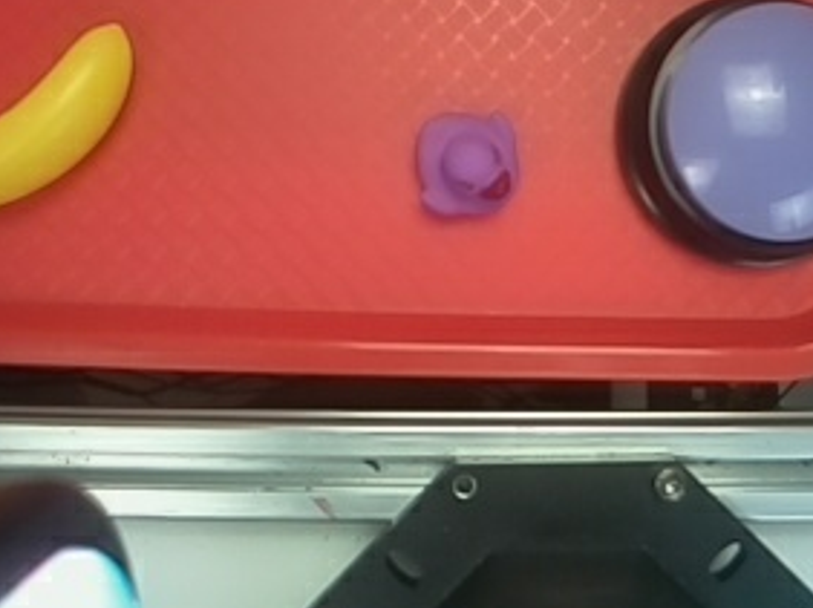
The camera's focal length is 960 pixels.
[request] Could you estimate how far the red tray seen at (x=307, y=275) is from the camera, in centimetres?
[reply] The depth is 30.3 cm.
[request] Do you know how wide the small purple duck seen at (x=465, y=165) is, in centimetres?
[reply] The small purple duck seen at (x=465, y=165): about 3.1 cm.
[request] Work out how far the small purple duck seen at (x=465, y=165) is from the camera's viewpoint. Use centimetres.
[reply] 28.4 cm from the camera.
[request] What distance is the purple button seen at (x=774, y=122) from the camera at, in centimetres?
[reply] The depth is 27.8 cm.
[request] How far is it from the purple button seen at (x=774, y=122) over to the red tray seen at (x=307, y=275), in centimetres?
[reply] Looks like 15.1 cm.
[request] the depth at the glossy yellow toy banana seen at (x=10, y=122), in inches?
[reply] That's 11.2 in.
